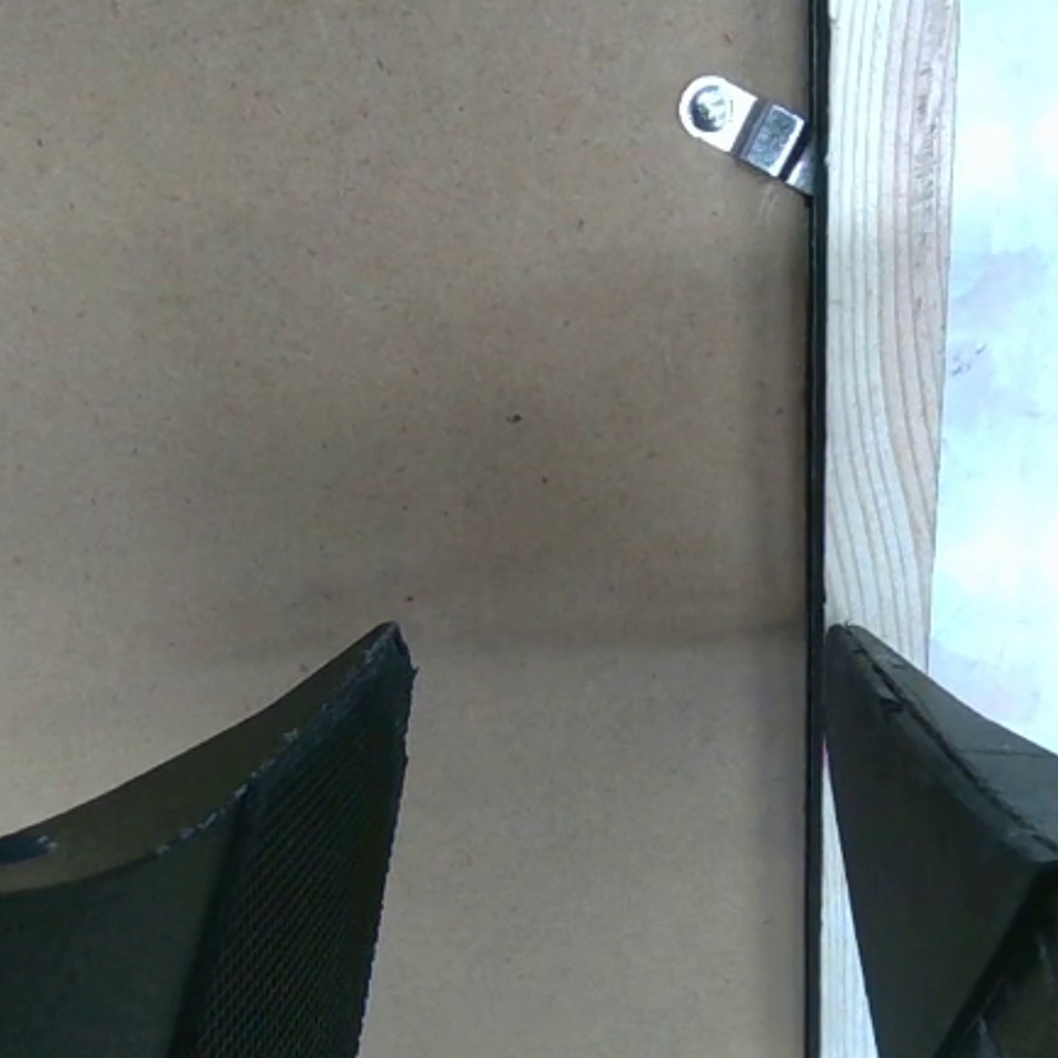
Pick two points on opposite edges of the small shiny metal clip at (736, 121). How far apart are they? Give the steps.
Actual span ≈ 1.9 cm
Endpoints: (682, 94), (811, 159)
Span in pixels = √((811 - 682)² + (159 - 94)²) = 144 px
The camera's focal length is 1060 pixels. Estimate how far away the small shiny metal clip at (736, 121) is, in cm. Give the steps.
Distance from the camera = focal length × actual span / span in pixels = 1060 × 1.9 / 144 = 14.0 cm
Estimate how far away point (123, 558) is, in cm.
16.5
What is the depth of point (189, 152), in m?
0.14
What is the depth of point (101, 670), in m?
0.17
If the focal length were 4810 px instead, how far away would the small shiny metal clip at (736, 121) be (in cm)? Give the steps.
Distance from the camera = focal length × actual span / span in pixels = 4810 × 1.9 / 144 = 63.5 cm
